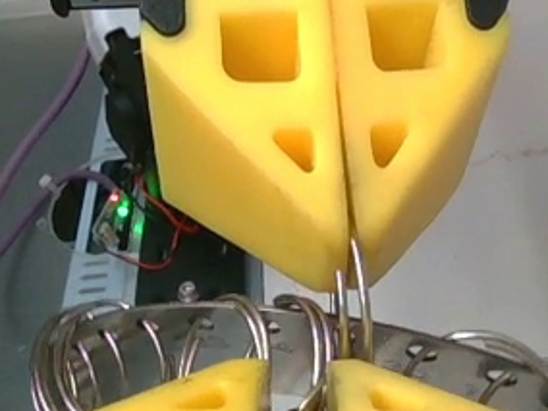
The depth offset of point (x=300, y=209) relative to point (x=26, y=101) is -0.54 m.
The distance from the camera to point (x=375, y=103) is 0.09 m.
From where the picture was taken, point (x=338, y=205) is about 0.09 m away.
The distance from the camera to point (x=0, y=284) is 0.51 m.
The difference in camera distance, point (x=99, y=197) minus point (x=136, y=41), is 0.13 m.
